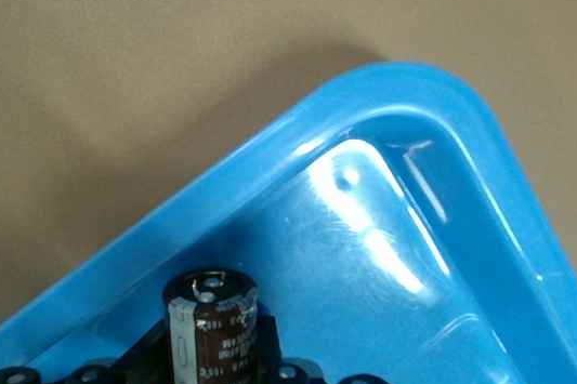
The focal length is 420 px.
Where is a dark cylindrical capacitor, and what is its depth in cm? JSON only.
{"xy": [210, 304], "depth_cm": 12.0}
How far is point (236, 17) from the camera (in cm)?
13.1
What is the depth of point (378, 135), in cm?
13.3
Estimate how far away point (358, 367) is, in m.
0.17
